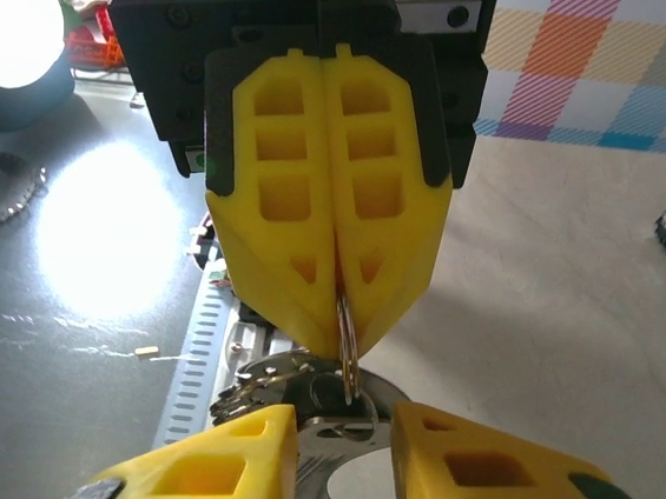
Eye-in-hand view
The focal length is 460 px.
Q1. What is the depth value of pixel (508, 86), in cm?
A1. Estimated at 70.4 centimetres.

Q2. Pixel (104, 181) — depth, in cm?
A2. It's about 59.5 centimetres away.

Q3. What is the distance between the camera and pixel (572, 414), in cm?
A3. The depth is 44.7 centimetres.

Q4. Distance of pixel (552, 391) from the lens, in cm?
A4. Its depth is about 46.0 centimetres.

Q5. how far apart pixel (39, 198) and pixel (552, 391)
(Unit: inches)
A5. That's roughly 24.7 inches.

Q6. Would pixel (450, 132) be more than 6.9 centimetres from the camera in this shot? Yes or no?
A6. yes

